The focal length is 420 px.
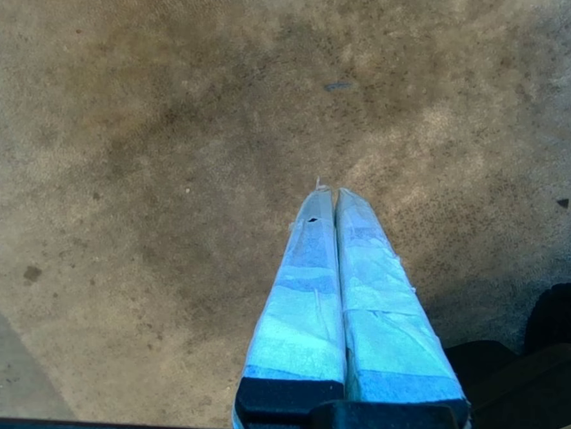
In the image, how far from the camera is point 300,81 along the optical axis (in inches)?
17.51

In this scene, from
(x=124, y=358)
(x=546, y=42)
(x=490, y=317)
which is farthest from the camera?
(x=124, y=358)

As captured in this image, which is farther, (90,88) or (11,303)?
(11,303)

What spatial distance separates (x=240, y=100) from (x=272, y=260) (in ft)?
0.621

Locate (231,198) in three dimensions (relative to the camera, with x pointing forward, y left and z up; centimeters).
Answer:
(48.4, 6.2, 1.8)

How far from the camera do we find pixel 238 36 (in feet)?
1.425

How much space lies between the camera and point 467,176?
18.39 inches

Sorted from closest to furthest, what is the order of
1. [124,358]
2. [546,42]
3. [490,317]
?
[546,42] < [490,317] < [124,358]

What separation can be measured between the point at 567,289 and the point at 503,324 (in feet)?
0.302

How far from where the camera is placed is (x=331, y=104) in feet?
1.478

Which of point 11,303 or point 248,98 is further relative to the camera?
point 11,303

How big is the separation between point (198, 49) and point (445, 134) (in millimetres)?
280

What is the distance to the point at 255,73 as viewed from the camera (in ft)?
1.456

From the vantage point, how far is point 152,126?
464mm

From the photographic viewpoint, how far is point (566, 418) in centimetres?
28.5

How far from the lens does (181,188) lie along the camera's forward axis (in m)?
0.482

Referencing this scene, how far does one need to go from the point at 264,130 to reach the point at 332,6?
0.470 ft

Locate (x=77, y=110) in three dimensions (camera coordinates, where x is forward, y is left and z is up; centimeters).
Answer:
(46.2, 22.9, 11.4)

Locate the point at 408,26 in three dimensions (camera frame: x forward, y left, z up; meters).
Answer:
(0.426, -0.126, 0.191)

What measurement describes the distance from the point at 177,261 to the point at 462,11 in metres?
0.416

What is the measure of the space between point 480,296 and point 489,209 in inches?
4.44

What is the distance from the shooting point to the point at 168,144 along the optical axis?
468 millimetres

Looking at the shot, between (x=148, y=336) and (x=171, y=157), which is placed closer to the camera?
(x=171, y=157)
